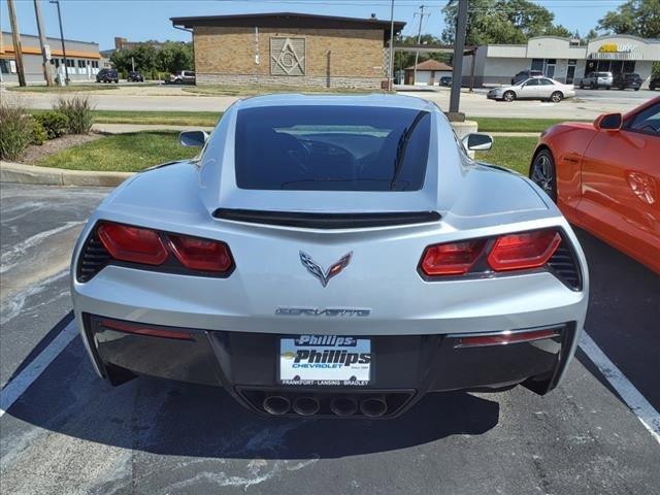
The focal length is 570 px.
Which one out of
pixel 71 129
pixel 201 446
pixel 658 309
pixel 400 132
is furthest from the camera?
pixel 71 129

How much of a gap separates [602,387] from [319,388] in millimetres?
1751

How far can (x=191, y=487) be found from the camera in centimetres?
224

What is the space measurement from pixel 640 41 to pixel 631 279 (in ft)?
215

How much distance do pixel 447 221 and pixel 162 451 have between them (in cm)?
155

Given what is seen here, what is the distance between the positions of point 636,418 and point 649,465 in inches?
14.9

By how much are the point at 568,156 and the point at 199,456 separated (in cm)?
385

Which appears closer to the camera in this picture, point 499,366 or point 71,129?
point 499,366

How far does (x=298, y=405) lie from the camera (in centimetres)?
215

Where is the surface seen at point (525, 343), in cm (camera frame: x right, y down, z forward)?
(70, 35, 206)

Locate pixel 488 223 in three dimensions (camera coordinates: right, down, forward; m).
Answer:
(0.57, -0.09, 2.05)

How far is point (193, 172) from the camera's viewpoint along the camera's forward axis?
2.67m

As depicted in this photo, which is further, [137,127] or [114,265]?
[137,127]

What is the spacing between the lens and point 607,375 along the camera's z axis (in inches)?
122

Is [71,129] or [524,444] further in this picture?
[71,129]

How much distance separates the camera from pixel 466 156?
120 inches

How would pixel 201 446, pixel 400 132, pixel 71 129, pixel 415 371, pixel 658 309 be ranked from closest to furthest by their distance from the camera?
pixel 415 371
pixel 201 446
pixel 400 132
pixel 658 309
pixel 71 129

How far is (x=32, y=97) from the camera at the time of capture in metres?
24.5

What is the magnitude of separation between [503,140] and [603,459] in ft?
33.0

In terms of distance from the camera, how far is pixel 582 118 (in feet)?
67.3

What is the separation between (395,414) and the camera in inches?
84.4

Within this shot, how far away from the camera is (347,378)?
2.02 meters

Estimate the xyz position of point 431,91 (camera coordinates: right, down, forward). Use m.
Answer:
(7.92, -12.19, 44.53)
